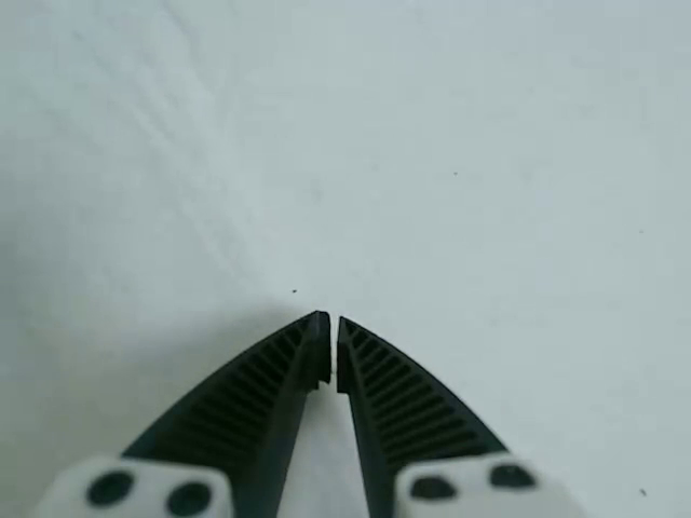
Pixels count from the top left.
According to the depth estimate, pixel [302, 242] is 0.135 meters from the camera.
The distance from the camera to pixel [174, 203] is 0.134 meters.
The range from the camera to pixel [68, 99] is 0.134 meters.
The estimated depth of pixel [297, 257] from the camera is 0.135 meters.
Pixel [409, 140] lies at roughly 0.137 meters from the camera.
